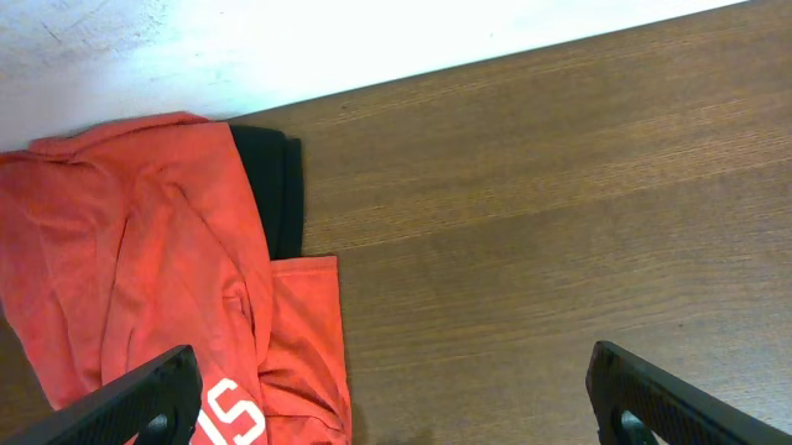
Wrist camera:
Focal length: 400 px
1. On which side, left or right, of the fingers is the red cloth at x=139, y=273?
left
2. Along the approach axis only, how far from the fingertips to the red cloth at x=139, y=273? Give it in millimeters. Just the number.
211
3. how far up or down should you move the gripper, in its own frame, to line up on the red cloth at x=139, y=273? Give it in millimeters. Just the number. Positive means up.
-114
